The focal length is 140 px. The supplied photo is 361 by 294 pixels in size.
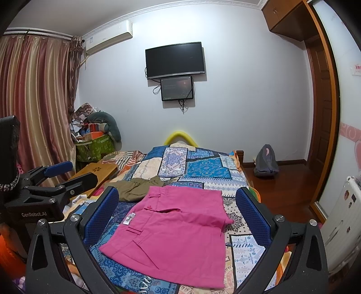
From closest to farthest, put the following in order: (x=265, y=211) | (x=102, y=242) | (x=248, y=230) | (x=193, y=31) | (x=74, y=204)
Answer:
(x=265, y=211)
(x=102, y=242)
(x=248, y=230)
(x=74, y=204)
(x=193, y=31)

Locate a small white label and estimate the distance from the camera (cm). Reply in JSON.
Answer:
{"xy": [129, 219], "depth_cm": 38.8}

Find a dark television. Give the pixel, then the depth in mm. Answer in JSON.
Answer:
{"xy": [176, 59], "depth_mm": 1466}

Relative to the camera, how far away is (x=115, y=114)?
6.240 ft

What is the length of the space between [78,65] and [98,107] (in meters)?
0.969

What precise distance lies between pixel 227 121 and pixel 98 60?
2.203 m

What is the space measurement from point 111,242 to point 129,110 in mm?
1841

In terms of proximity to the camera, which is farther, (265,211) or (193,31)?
(193,31)

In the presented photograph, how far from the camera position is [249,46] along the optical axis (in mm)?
1268

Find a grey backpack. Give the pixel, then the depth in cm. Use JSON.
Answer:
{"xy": [265, 161], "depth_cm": 146.1}

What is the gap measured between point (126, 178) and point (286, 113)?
211.1cm

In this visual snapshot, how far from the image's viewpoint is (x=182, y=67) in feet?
4.882

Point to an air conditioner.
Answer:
(108,36)

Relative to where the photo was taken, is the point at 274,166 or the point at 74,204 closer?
the point at 74,204

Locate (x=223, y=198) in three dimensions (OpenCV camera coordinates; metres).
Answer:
(0.203, 0.208, 0.554)

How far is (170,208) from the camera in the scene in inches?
17.38

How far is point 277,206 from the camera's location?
1.042 m

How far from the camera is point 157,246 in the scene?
0.279m

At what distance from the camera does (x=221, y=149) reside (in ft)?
5.971

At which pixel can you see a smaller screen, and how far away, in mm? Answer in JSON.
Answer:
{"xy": [177, 89], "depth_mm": 1585}

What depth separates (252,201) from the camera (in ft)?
0.288

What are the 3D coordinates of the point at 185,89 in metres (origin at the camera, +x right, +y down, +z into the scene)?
(0.110, -0.740, 1.569)
